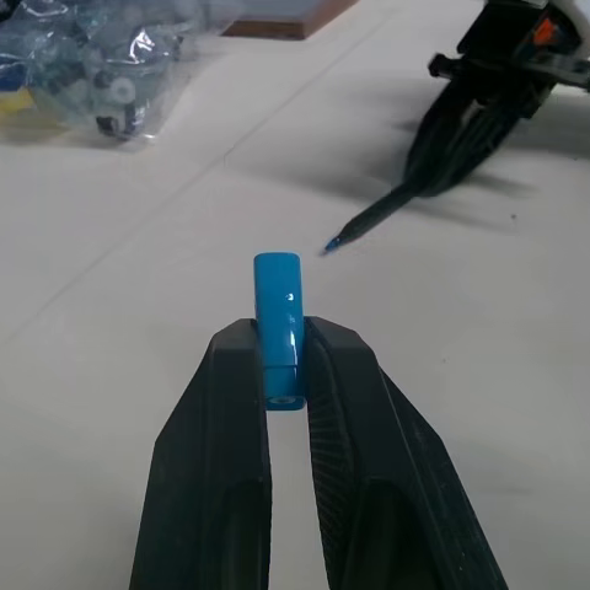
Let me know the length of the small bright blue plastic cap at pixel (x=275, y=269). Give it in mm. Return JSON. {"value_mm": 32}
